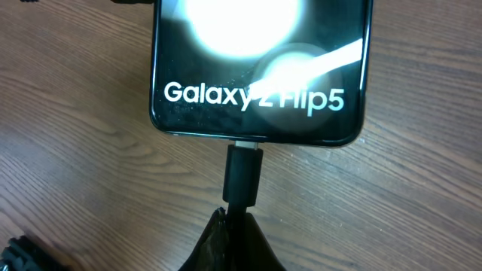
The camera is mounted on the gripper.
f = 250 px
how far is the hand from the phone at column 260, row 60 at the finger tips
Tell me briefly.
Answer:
From the fingertips, the distance to the phone at column 260, row 60 comes to 6.1 centimeters.
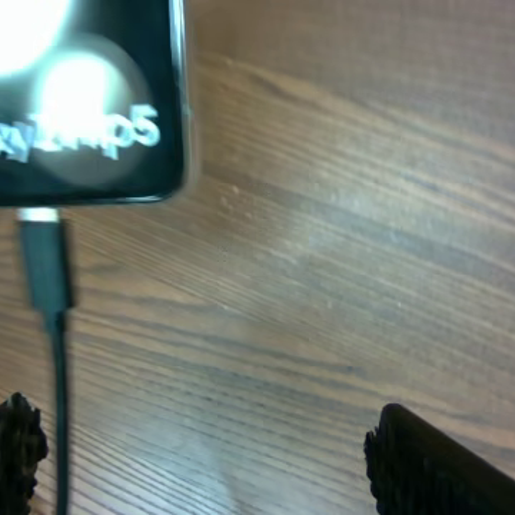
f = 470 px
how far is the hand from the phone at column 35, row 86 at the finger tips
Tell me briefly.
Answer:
From the fingertips, the distance to the phone at column 35, row 86 comes to 7.5 centimeters.
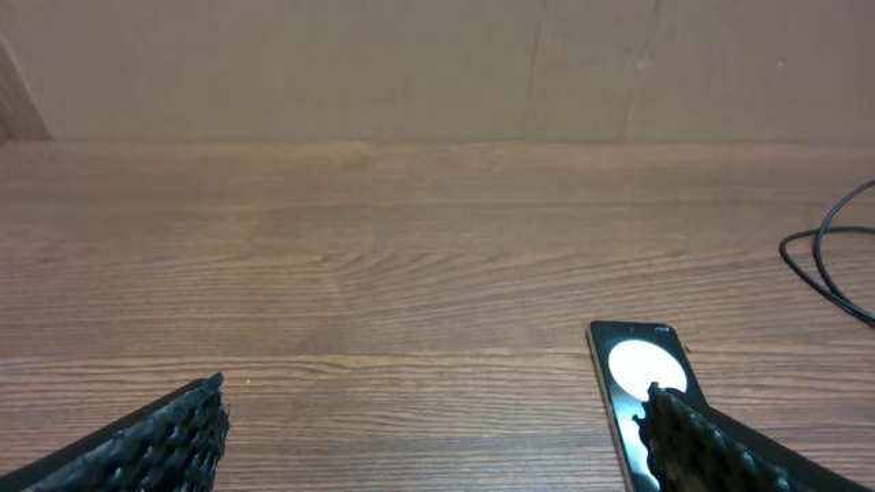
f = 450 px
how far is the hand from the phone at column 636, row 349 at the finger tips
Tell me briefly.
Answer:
From the fingertips, the distance to the phone at column 636, row 349 comes to 30.8 centimeters.
